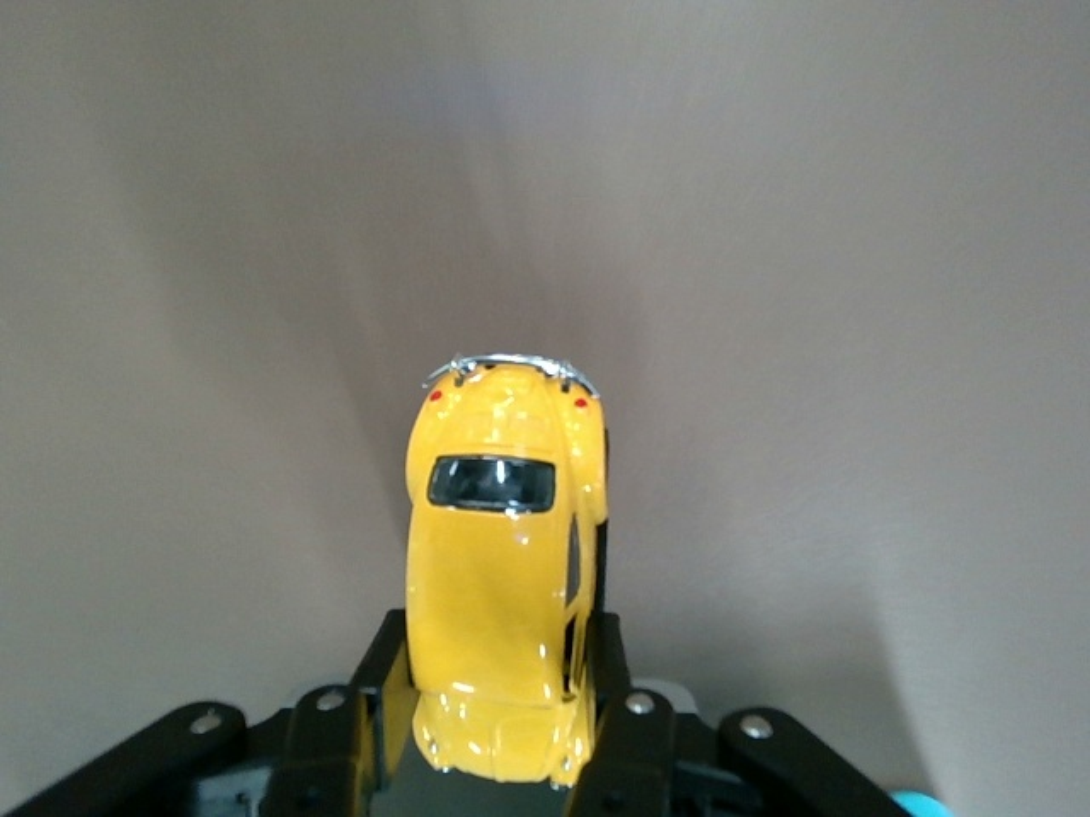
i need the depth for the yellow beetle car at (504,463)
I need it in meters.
0.14 m
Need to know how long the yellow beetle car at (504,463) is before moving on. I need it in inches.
4 in
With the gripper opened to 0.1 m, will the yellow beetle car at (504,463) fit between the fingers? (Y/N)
Y
